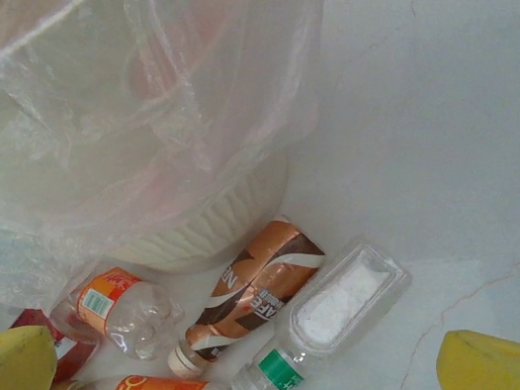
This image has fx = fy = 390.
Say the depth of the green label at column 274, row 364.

11.7in.

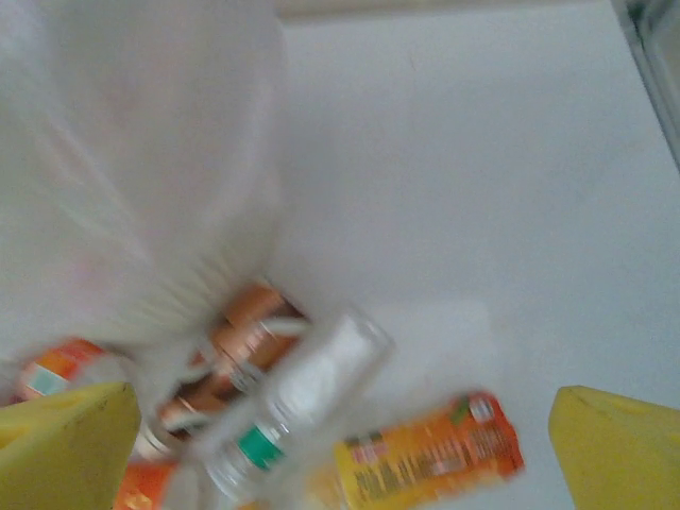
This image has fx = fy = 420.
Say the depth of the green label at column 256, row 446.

11.7in.

